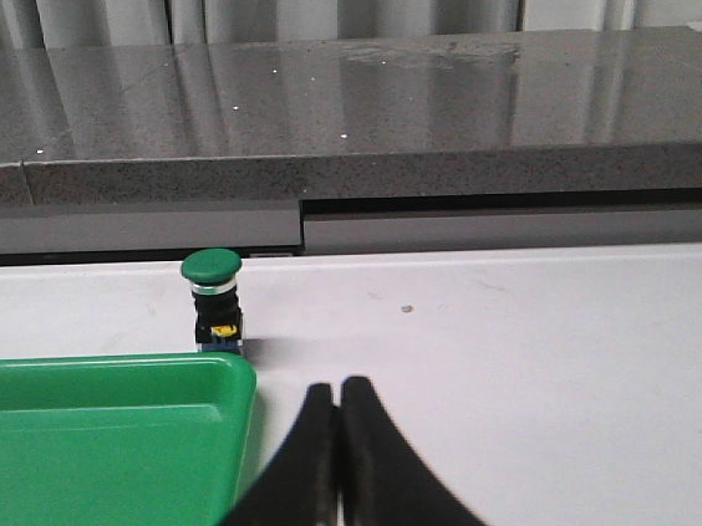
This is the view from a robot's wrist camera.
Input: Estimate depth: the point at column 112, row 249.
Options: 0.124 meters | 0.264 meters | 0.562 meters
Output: 0.562 meters
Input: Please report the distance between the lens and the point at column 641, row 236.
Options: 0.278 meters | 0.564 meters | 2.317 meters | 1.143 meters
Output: 0.564 meters
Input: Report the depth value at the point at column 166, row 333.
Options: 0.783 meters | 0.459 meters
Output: 0.459 meters
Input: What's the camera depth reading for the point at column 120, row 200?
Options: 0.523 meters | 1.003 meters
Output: 0.523 meters
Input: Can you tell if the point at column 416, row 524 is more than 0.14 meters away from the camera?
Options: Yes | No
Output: No
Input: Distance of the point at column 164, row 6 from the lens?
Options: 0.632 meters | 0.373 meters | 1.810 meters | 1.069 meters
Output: 1.069 meters
